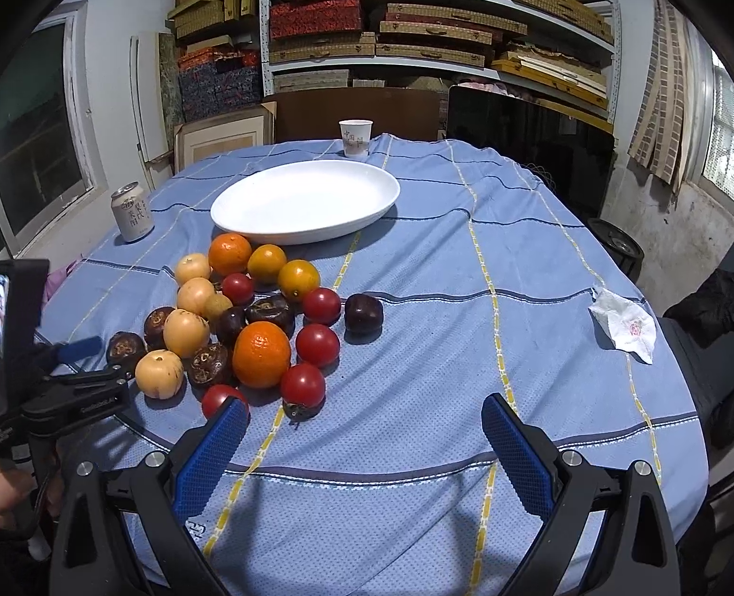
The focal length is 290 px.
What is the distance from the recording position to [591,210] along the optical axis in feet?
4.24

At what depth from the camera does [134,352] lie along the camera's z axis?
18.5 centimetres

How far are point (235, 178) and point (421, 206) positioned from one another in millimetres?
394

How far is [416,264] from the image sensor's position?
0.29m

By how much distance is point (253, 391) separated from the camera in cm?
18.7

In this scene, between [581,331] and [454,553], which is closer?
[454,553]

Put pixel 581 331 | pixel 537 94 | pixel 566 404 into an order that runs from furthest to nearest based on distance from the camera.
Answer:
pixel 537 94 → pixel 581 331 → pixel 566 404

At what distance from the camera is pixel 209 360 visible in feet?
0.59

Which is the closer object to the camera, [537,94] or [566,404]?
[566,404]

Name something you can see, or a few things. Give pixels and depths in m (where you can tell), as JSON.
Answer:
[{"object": "dark brown fruit", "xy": [125, 345], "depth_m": 0.185}, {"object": "paper cup", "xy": [356, 136], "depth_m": 0.564}, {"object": "crumpled tissue", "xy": [622, 324]}, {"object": "red tomato", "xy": [220, 397]}]

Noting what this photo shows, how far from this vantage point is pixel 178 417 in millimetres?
165

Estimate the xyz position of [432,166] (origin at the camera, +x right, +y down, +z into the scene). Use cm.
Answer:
(13.7, -27.9, 56.1)

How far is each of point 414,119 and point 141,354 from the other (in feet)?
4.81

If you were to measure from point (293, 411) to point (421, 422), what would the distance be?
0.273ft

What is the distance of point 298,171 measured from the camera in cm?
45.3

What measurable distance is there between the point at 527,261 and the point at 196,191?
591 mm

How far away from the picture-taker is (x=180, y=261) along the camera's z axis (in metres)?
0.26

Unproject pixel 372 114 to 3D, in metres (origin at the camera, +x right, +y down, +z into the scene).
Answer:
(0.030, -0.912, 1.244)
